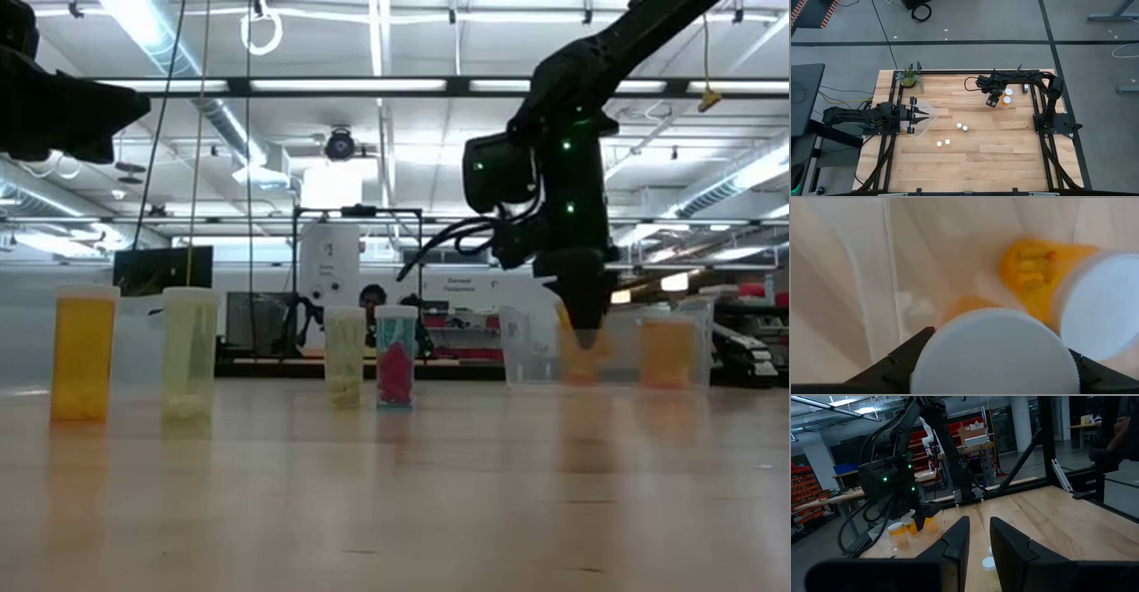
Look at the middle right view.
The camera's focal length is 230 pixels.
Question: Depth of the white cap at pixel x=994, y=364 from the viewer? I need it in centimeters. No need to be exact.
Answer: approximately 6 cm

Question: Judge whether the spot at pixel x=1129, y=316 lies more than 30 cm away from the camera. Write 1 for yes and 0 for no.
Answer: 0

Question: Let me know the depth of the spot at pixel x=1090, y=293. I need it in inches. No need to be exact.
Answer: approximately 4 in

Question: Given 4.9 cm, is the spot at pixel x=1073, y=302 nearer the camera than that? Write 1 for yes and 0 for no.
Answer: 0

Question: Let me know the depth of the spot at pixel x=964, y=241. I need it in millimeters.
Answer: approximately 141 mm

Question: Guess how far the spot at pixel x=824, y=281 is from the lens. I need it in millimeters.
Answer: approximately 129 mm

